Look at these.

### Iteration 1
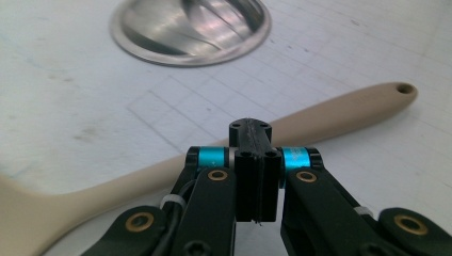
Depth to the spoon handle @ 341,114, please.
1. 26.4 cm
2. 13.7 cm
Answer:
2.
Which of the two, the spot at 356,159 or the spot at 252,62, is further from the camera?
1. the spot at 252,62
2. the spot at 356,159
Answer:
1.
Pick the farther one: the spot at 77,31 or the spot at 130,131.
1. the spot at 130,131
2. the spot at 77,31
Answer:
2.
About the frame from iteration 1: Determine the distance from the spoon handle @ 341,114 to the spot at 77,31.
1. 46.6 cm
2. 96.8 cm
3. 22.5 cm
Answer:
3.
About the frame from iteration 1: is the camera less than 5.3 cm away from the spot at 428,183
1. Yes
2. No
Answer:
2.

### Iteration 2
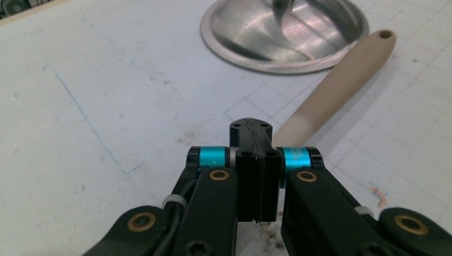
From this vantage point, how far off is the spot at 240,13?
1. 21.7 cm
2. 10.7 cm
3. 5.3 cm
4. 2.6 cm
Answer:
1.
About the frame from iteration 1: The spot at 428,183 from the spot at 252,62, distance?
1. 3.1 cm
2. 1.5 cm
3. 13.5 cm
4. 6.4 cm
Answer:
3.
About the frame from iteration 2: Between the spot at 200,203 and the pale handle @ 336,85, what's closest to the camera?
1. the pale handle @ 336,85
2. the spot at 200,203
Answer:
2.

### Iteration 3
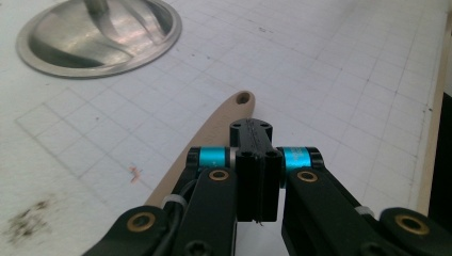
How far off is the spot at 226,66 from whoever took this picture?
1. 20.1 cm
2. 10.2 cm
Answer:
1.
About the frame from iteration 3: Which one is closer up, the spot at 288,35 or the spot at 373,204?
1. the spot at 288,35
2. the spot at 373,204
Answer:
2.
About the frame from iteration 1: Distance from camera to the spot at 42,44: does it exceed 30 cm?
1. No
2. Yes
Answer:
1.

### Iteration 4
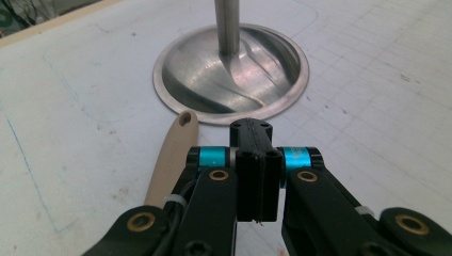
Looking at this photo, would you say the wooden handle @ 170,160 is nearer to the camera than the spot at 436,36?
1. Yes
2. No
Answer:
1.
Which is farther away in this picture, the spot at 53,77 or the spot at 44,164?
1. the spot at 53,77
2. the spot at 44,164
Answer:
1.
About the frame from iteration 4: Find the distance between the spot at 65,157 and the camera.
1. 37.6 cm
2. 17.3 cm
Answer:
2.
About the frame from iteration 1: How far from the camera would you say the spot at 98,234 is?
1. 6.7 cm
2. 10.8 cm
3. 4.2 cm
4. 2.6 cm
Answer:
2.
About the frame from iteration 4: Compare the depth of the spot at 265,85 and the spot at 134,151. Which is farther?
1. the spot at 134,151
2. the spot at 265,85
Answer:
2.
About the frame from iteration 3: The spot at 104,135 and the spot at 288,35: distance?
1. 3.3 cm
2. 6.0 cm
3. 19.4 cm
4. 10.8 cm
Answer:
3.
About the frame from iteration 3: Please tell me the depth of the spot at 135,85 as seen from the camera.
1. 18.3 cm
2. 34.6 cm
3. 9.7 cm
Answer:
1.
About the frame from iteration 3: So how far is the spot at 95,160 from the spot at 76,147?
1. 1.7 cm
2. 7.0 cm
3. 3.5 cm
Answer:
1.
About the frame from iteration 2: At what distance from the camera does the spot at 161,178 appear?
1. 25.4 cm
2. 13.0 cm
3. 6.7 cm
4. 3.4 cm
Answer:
2.
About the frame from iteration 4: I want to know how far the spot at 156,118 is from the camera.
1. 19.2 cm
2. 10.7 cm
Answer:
1.
